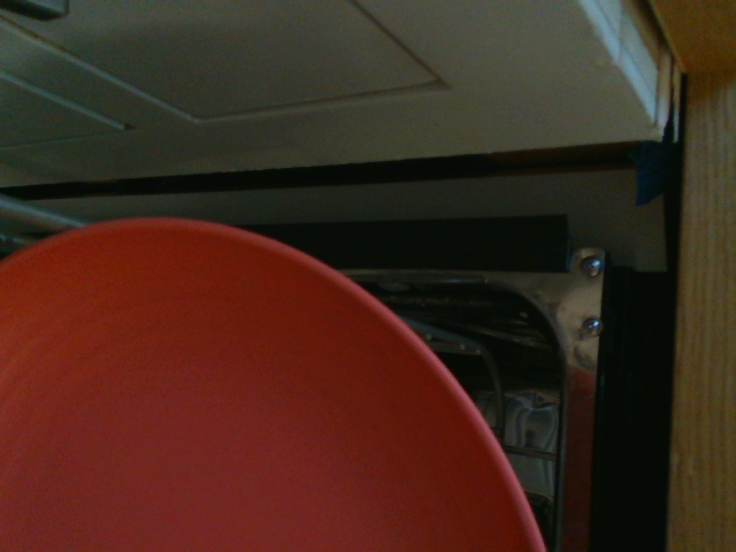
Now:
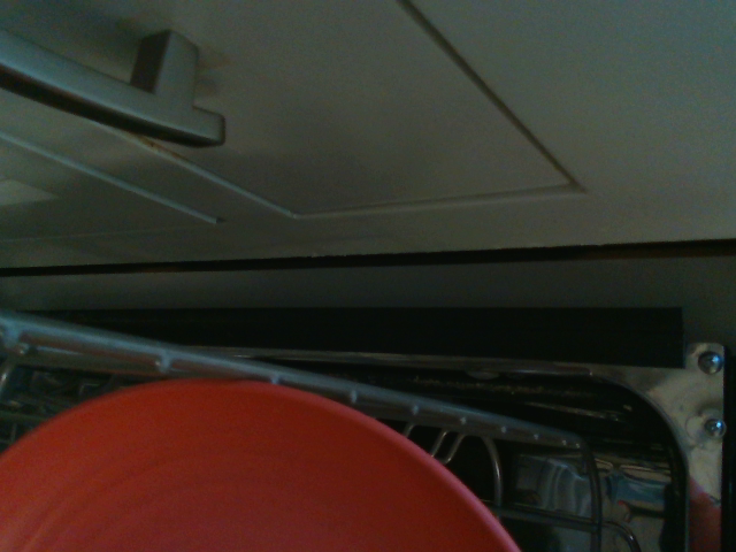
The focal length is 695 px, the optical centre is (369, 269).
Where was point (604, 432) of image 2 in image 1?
[503, 340]
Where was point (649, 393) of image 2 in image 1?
[536, 298]
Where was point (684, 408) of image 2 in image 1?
[566, 310]
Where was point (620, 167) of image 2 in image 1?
[473, 58]
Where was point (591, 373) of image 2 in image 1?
[486, 280]
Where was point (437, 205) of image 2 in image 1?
[324, 107]
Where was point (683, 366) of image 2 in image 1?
[567, 270]
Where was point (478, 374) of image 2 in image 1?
[391, 287]
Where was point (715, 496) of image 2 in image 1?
[590, 388]
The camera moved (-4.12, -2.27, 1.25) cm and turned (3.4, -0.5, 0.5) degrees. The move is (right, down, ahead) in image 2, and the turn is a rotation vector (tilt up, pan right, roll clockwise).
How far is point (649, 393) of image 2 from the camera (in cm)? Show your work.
Same point in image 1: (536, 298)
Lens distortion: small
With the camera's turn undone = (536, 298) rotated by (-3.4, 0.5, -0.5) degrees = (544, 338)
Disparity in x = 544 − 649 = -105 px
Pixels from centre = 544 − 369 = 175 px
Depth = (focal length × move right − pixels from centre × move ahead) / disparity = (695 × (-4.12) − 175 × 1.25) / (-105) = (-2863.4 − 218.75) / (-105) = -3082.15 / (-105) = 29.4 cm
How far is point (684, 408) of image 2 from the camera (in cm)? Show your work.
Same point in image 1: (566, 310)
Lens distortion: small
With the camera's turn undone = (566, 310) rotated by (-3.4, 0.5, -0.5) degrees = (574, 350)
Disparity in x = 574 − 684 = -110 px
Pixels from centre = 574 − 369 = 205 px
Depth = (focal length × move right − pixels from centre × move ahead) / disparity = (695 × (-4.12) − 205 × 1.25) / (-110) = (-2863.4 − 256.25) / (-110) = -3119.65 / (-110) = 28.4 cm
